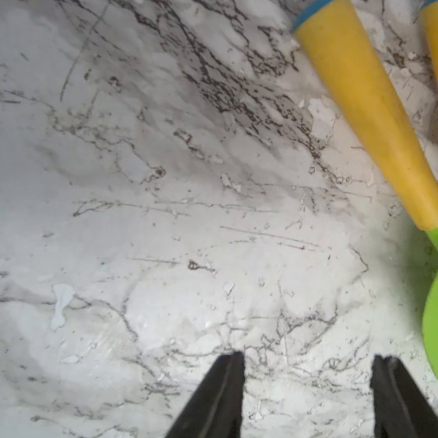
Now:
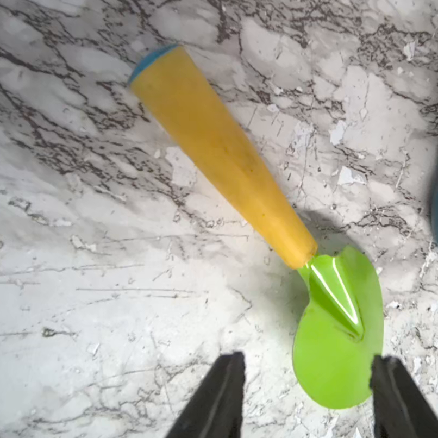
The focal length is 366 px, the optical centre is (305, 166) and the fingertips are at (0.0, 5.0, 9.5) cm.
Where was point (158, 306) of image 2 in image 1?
[287, 255]
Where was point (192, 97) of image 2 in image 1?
[355, 44]
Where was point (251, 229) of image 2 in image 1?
[376, 190]
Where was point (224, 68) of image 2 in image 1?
[367, 27]
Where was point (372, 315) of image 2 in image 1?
out of view
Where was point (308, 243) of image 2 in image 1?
out of view
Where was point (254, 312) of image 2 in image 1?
[369, 276]
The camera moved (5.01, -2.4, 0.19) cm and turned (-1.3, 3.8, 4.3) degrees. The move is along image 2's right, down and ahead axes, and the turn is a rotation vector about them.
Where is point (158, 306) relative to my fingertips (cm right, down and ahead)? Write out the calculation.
Match in image 1: (287, 255)
Lens distortion: small
Without the rotation = (287, 255) rotated by (1.3, -3.8, -4.3) degrees = (269, 249)
Shift in x = 269 − 158 = 111 px
Pixels from centre = 269 − 305 = -36 px
Depth = (focal length × move right − pixels from centre × move ahead) / shift = (366 × 5.01 − (-36) × 0.19) / 111 = (1833.66 − (-6.84)) / 111 = 1840.5 / 111 = 16.6 cm
Right of the camera ≈ -6.7 cm
Down from the camera ≈ 5.9 cm
Offset = (right, down, depth) − fingertips = (-6.7, 5.9, 16.6) − (0.0, 5.0, 9.5) = (-6.7, 0.9, 7.1) cm
Is that point where the fingertips would close? no
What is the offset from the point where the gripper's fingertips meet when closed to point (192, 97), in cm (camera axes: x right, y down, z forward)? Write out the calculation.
Match in image 1: (355, 44)
Lens distortion: small
Without the rotation = (355, 44) rotated by (1.3, -3.8, -4.3) degrees = (321, 33)
Shift in x = 321 − 192 = 129 px
Pixels from centre = 321 − 305 = 16 px
Depth = (focal length × move right − pixels from centre × move ahead) / shift = (366 × 5.01 − 16 × 0.19) / 129 = (1833.66 − 3.04) / 129 = 1830.62 / 129 = 14.2 cm
Right of the camera ≈ -4.4 cm
Down from the camera ≈ -2.5 cm
Offset = (right, down, depth) − fingertips = (-4.4, -2.5, 14.2) − (0.0, 5.0, 9.5) = (-4.4, -7.5, 4.7) cm
Is that point where the fingertips would close? no
